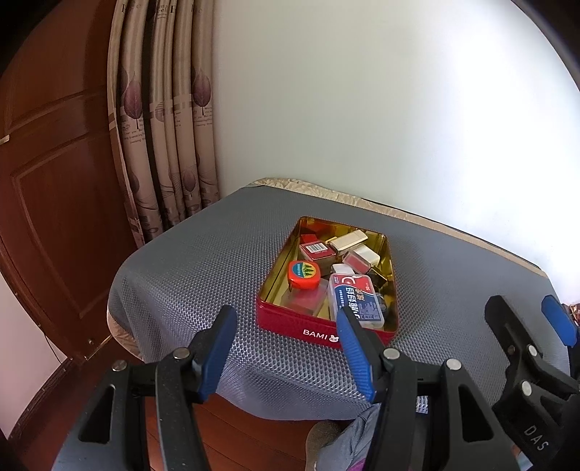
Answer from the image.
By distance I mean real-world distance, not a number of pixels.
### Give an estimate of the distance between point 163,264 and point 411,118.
Straight-line distance, point 163,264 to point 411,118: 75.9 cm.

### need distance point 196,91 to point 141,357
The straight-line distance between point 196,91 and point 141,357 is 97.3 cm.

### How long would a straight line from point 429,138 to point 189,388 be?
A straight line from point 429,138 to point 189,388 would be 75.5 cm long.

